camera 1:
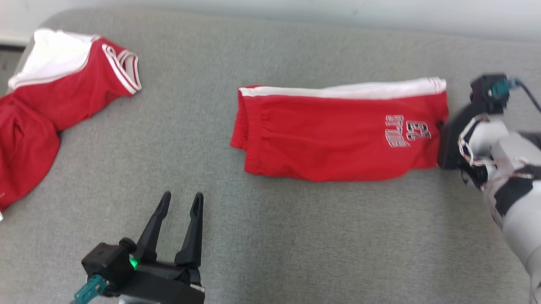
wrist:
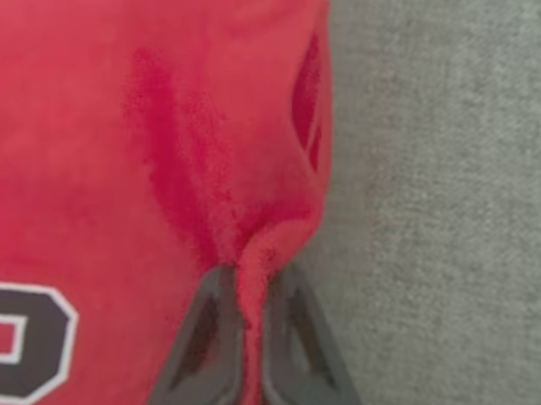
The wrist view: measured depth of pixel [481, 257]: 0.098 meters
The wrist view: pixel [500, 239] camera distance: 0.099 meters
